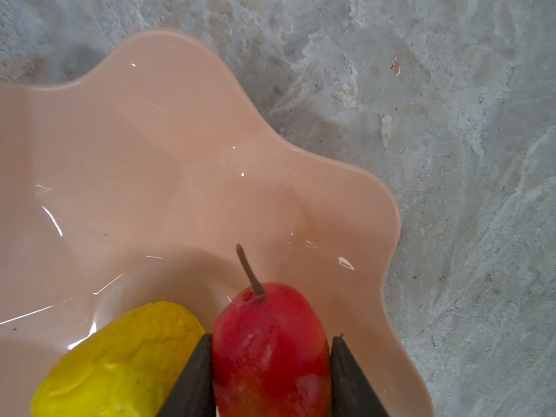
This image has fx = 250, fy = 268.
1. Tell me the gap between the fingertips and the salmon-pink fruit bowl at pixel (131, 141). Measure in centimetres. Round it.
About 11 cm straight-line.
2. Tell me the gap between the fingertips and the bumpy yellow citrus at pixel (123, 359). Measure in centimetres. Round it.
About 6 cm straight-line.
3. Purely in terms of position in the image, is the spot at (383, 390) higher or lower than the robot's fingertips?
In the image, the spot at (383, 390) appears lower than the robot's fingertips.
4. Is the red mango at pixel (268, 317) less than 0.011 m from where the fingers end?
no
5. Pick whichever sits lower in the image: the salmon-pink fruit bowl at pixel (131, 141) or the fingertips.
The fingertips are lower in the image.
